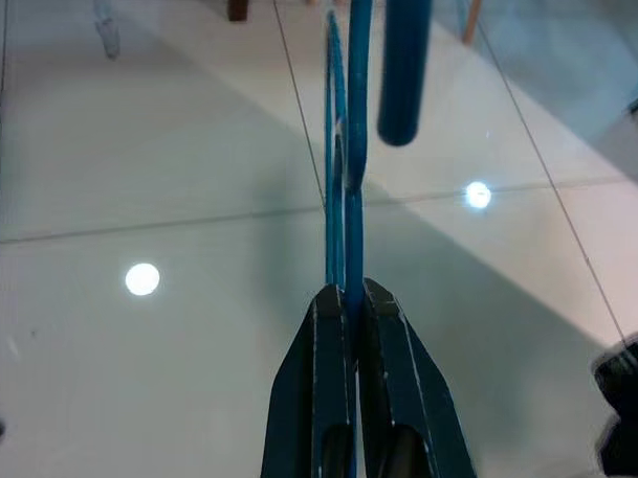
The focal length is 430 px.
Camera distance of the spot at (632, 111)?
roughly 113.6 cm

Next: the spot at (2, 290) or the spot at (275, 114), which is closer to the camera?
the spot at (2, 290)

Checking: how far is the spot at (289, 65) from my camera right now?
roughly 96.0 cm

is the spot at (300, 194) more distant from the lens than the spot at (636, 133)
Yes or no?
no

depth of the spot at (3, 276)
roughly 70.4 cm

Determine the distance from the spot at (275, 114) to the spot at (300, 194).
roughly 18.8 cm

